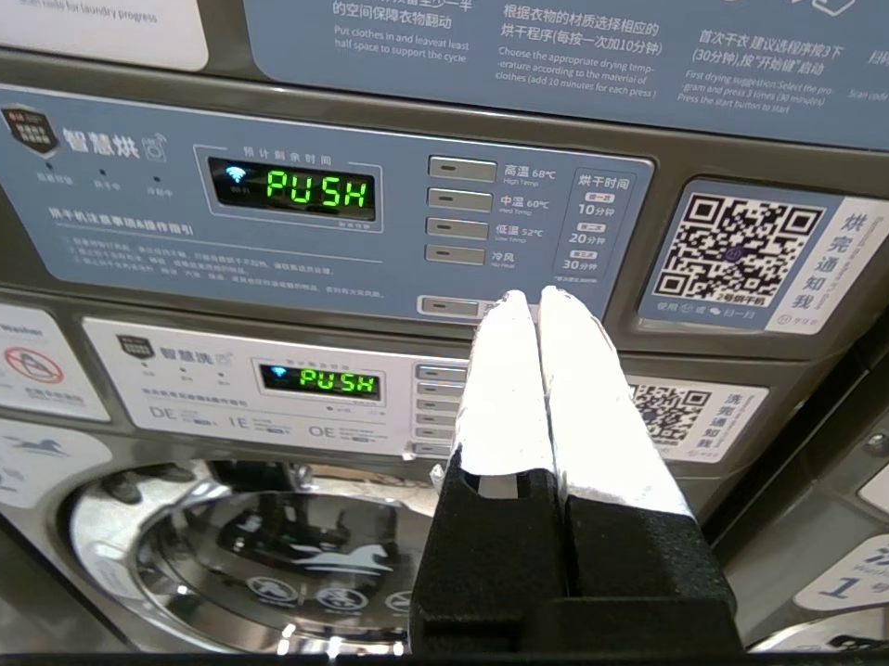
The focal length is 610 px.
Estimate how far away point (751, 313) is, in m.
0.32
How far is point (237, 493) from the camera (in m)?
0.49
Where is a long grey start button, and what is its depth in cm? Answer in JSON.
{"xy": [451, 307], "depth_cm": 30.7}
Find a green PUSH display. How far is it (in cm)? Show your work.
Location: (315, 189)
Endpoints: (210, 180), (377, 199)
Size in the image = √((377 - 210)² + (199 - 180)²) = 168 px
Real size ≈ 7.1 cm
Depth = focal length × real size / size in the image = 610 × 7.1 / 168 = 25.8 cm
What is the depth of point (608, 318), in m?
0.32
